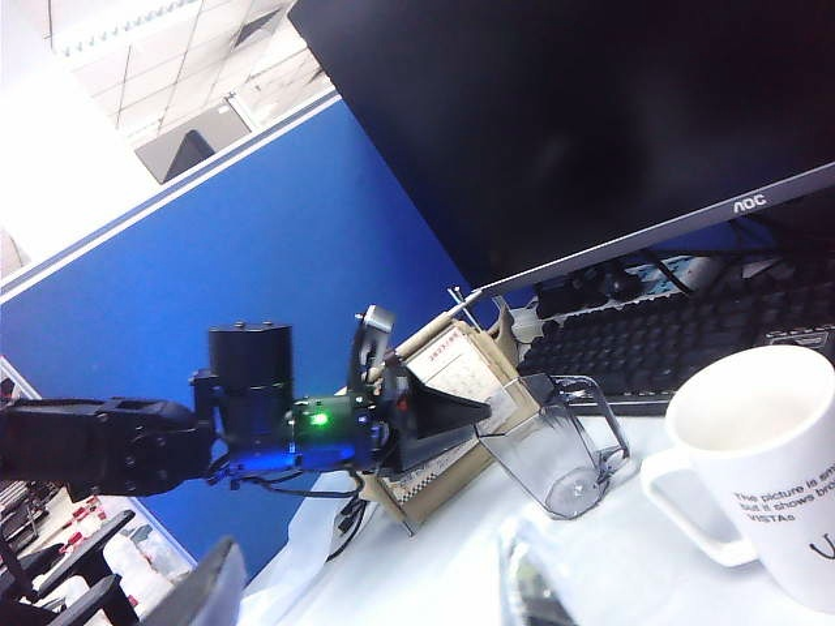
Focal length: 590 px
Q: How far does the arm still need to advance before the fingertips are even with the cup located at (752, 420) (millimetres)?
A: Approximately 195 millimetres.
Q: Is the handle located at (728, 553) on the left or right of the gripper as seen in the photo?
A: Right.
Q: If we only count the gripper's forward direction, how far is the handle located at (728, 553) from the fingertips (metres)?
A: Approximately 0.175 metres.
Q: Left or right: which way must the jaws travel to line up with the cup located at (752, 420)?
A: Right.
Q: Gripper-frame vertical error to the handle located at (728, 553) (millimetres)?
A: Down 235 millimetres.
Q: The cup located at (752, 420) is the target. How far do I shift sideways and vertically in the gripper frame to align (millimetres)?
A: Right 189 millimetres and down 146 millimetres.
